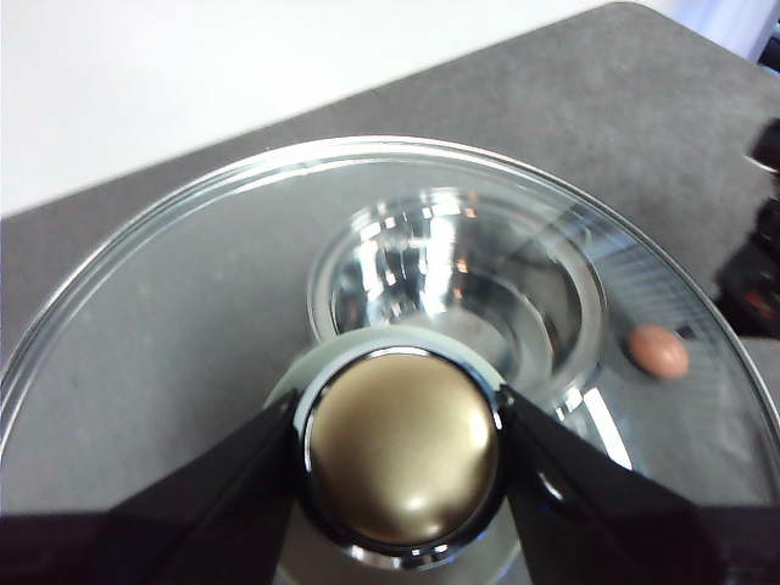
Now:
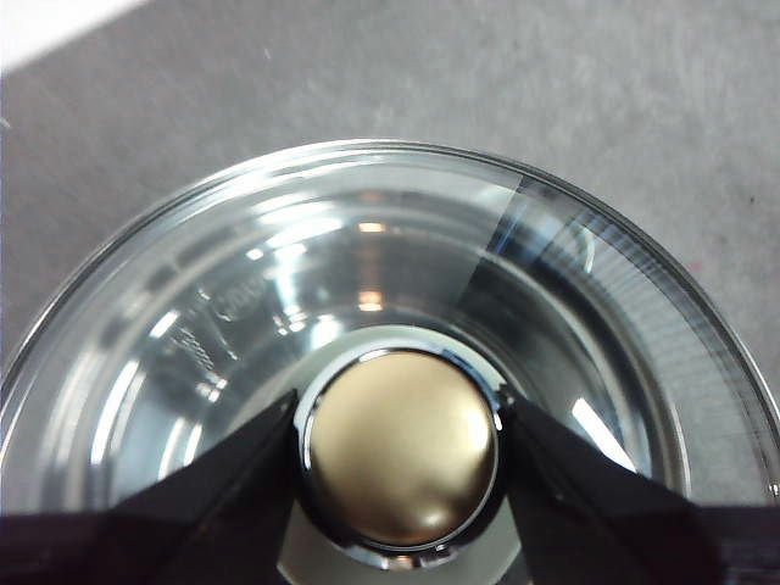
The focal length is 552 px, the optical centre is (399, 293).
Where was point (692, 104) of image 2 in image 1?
[711, 198]
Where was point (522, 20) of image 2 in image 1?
[598, 133]
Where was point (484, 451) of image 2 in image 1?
moved
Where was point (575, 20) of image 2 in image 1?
[637, 137]
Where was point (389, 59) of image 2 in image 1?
[502, 145]
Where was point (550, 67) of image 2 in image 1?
[611, 163]
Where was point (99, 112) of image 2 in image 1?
hidden
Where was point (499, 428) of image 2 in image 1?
moved
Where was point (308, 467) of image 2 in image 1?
moved
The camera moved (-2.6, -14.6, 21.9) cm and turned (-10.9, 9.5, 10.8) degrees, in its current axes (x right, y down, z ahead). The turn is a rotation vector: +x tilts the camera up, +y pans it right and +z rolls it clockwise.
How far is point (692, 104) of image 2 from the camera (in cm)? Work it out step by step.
Match in image 1: (711, 198)
Lens distortion: small
With the camera's turn undone = (711, 198) rotated by (10.9, -9.5, -10.8) degrees = (582, 48)
Parallax in x = 582 - 692 = -110 px
Pixels from centre = 582 - 399 = 183 px
Depth = (focal length * move right - pixels from centre * move ahead) / parallax = (552 * (-2.6) - 183 * 21.9) / (-110) = (-1435.2 - 4007.7) / (-110) = -5442.9 / (-110) = 49.5 cm
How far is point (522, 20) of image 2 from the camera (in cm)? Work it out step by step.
Match in image 1: (598, 133)
Lens distortion: small
With the camera's turn undone = (598, 133) rotated by (10.9, -9.5, -10.8) degrees = (467, -7)
Parallax in x = 467 - 522 = -55 px
Pixels from centre = 467 - 399 = 68 px
Depth = (focal length * move right - pixels from centre * move ahead) / parallax = (552 * (-2.6) - 68 * 21.9) / (-55) = (-1435.2 - 1489.2) / (-55) = -2924.4 / (-55) = 53.2 cm
